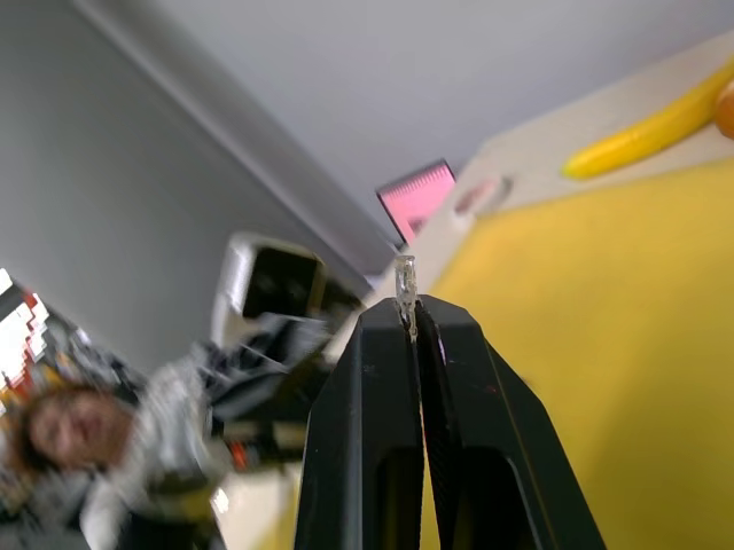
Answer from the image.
1. Please tell me the depth of the surface at [709, 102] as seen from the camera. Use inches.
17.1 inches
2. What is the distance between the camera and the surface at [321, 292] (inches)?
9.5 inches
3. How far is the surface at [313, 289] from me, looking through this camera (inches)?
9.4 inches
4. How far does the camera sit from the surface at [318, 414] (inches)?
2.5 inches
5. Is the surface at [543, 411] more than 6.3 inches from where the picture was taken?
No
